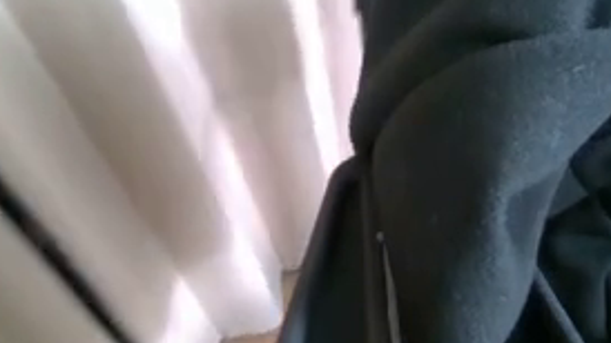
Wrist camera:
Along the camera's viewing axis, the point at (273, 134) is 42.2 inches out.
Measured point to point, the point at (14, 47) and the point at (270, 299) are 28.0 inches apart.
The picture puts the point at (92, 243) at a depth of 33.2 inches.
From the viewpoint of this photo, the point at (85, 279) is 34.1 inches away.
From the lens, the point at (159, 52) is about 31.1 inches away.
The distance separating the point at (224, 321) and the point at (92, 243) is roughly 19.3 inches.
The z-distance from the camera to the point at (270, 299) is 49.8 inches.
